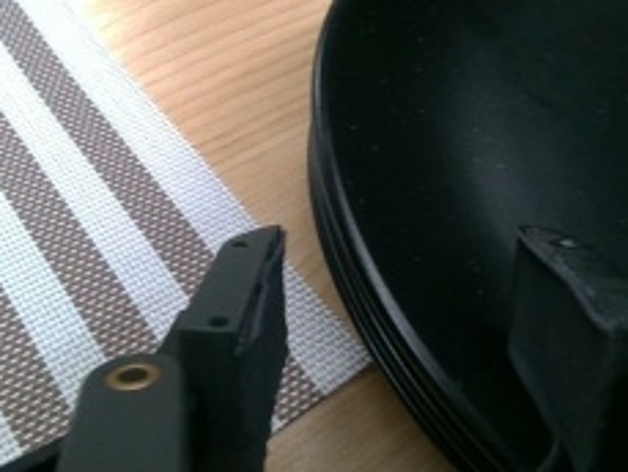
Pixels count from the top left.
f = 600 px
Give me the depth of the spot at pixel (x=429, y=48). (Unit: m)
That's 0.163 metres.
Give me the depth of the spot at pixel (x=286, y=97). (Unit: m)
That's 0.189 metres.
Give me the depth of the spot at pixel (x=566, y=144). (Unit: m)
That's 0.163 metres.
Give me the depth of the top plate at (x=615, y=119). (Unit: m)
That's 0.170 metres.
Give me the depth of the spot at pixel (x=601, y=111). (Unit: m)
That's 0.171 metres.
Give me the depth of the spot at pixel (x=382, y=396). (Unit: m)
That's 0.137 metres.
